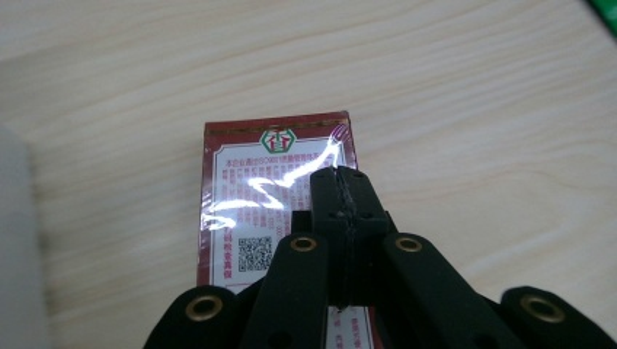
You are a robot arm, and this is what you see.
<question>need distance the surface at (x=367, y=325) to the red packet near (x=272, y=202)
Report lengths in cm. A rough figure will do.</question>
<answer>Around 5 cm.</answer>
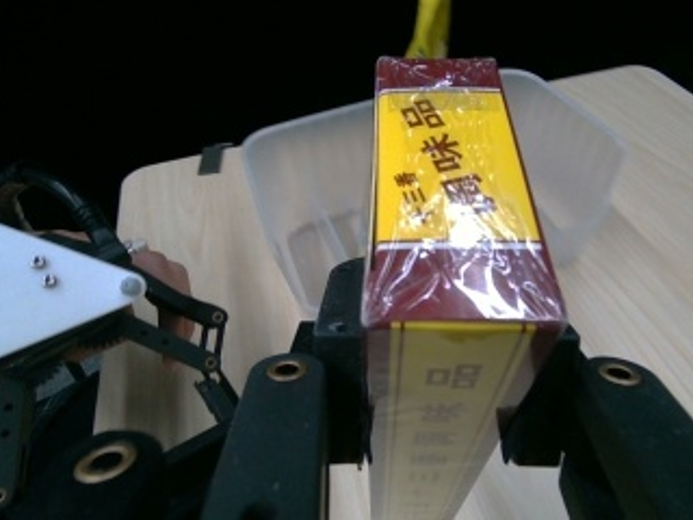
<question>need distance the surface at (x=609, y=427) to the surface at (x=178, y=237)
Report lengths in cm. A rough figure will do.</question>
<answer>Around 40 cm.</answer>
